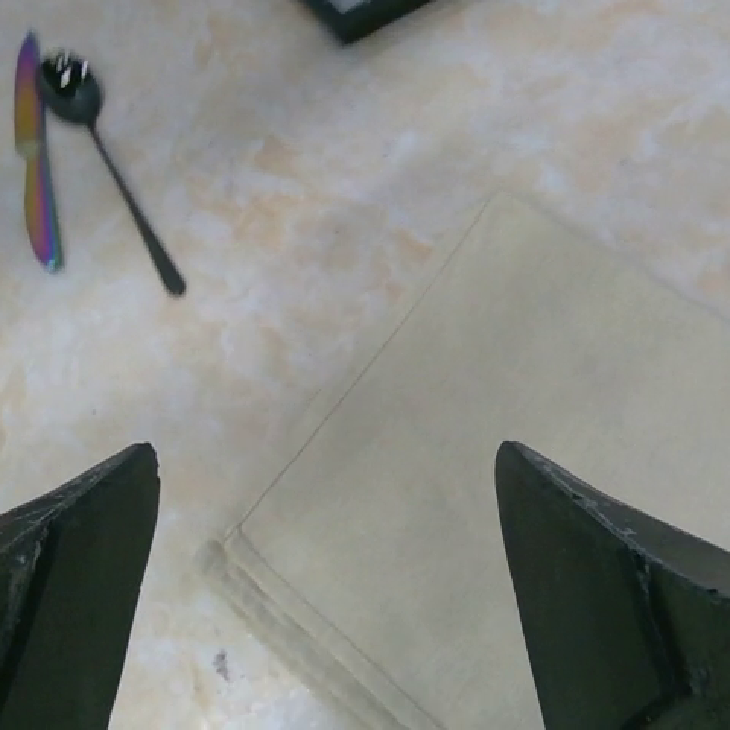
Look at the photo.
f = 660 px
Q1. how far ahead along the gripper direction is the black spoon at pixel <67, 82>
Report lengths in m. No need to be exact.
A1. 0.34 metres

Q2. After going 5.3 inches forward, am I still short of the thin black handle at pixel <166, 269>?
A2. yes

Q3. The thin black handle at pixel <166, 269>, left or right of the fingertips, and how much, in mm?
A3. left 97 millimetres

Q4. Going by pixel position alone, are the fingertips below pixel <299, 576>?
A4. no

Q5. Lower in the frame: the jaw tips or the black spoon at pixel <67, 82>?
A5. the jaw tips

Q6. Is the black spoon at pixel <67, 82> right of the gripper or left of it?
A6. left

